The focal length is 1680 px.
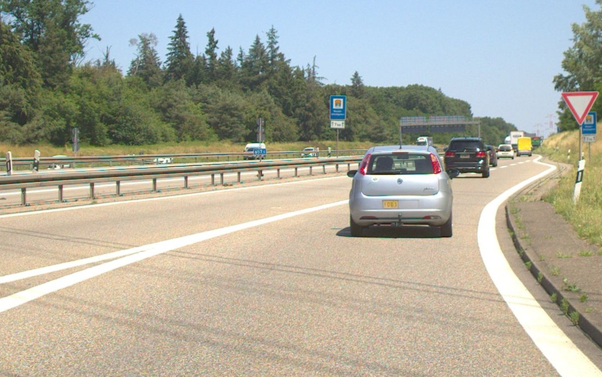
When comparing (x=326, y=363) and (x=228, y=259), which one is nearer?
(x=326, y=363)

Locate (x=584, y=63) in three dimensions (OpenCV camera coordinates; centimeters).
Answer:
(885, -388, 5244)

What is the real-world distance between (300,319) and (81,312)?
199 cm

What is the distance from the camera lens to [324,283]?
717 inches

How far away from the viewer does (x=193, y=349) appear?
1249 centimetres

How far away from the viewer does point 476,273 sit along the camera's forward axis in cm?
2005

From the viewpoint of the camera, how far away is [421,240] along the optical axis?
85.6 feet

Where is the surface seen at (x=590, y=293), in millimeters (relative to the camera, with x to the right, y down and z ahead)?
(2762, 993, 16019)

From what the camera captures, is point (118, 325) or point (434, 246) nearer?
point (118, 325)

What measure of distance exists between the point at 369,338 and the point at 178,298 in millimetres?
3699

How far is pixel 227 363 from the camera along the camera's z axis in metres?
11.7

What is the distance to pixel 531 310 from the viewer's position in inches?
615

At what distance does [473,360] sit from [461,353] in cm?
31

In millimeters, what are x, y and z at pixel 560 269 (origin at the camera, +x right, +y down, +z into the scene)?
(2913, 901, 18919)

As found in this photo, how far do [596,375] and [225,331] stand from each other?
351 cm

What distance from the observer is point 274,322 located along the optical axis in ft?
47.1

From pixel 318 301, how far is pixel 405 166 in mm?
10062

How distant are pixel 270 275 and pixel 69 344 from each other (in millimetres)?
6868

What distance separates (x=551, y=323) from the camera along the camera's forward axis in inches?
575

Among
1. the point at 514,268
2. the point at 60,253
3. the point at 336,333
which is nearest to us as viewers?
the point at 336,333

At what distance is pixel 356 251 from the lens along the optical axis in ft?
77.0

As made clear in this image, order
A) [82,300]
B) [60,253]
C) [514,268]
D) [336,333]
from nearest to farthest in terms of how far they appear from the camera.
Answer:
[336,333], [82,300], [514,268], [60,253]

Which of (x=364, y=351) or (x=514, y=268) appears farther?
(x=514, y=268)
